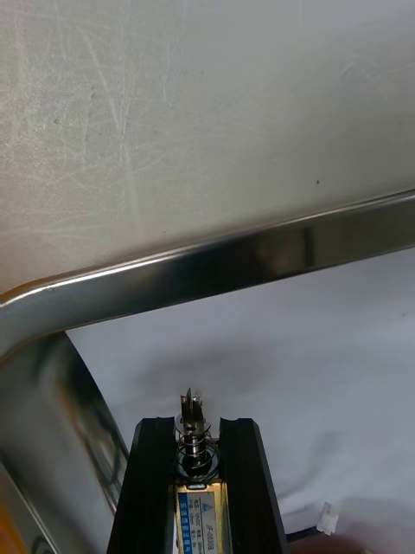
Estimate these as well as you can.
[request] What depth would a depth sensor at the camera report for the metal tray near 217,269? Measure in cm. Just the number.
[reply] 7.2
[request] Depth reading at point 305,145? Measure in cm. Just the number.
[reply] 9.3
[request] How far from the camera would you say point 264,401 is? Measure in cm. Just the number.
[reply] 11.8
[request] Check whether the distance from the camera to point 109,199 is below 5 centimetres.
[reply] no
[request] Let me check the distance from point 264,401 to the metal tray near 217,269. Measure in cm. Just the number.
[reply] 6.8
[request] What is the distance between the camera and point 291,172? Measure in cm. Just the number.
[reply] 9.5
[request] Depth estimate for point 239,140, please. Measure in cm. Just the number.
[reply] 9.2
